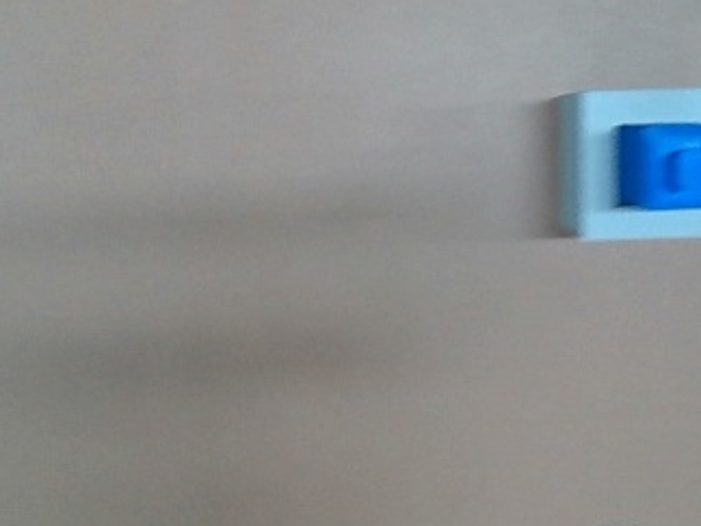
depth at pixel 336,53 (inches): 22
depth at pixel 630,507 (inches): 24
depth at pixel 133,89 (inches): 23
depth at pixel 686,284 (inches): 23
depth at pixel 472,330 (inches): 23
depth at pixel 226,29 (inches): 23
